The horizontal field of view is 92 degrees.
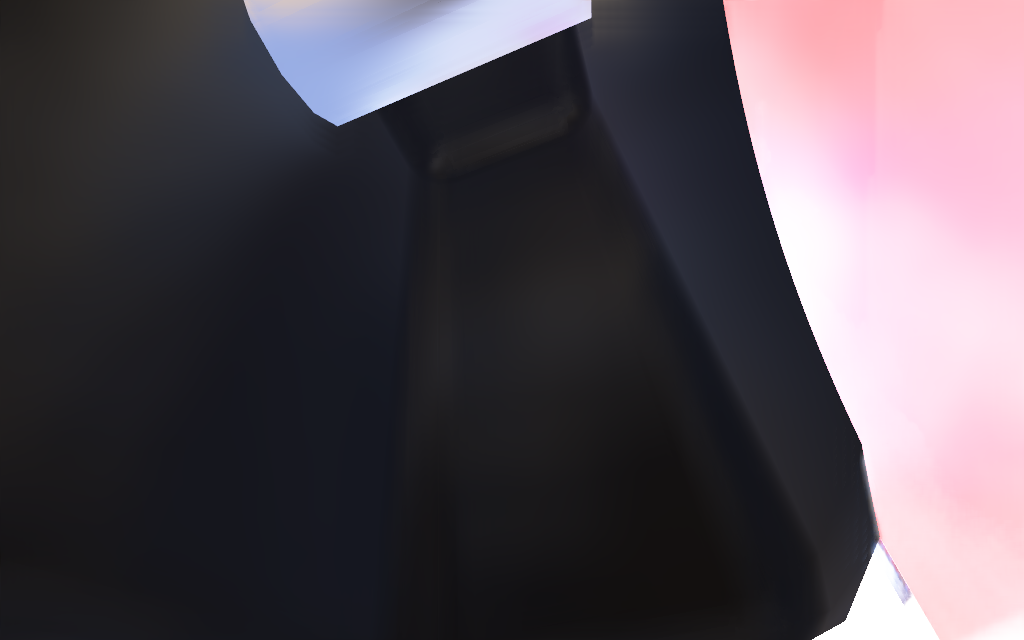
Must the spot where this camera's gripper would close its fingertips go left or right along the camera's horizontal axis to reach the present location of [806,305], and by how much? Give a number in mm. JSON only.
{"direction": "right", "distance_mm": 26}

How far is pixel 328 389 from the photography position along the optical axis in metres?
0.034

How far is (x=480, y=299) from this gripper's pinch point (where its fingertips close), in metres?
0.079

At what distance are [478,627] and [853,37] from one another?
40mm

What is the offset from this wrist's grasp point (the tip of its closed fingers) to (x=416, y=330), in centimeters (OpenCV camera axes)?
(-0.8, -0.7, -8.1)

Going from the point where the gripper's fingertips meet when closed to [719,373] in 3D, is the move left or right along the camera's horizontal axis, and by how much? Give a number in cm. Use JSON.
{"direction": "right", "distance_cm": 1.7}

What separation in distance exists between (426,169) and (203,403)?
5.3 cm

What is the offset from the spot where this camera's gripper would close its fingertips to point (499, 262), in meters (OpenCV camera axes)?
(0.001, -0.015, -0.075)

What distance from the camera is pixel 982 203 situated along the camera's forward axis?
2.0cm

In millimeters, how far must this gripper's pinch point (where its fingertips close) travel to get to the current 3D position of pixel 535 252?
78

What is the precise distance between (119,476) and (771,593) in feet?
0.107

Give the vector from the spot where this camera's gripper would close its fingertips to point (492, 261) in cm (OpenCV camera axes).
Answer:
(0.0, -1.5, -7.5)

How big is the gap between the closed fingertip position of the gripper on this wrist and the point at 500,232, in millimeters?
74

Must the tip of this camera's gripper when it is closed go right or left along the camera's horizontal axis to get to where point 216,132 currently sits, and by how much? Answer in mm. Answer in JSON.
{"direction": "left", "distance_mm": 17}

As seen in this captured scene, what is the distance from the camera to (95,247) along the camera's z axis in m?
0.021

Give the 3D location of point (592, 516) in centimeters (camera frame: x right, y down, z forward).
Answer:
(0.6, 1.4, 3.5)

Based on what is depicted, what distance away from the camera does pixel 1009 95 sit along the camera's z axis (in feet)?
0.057
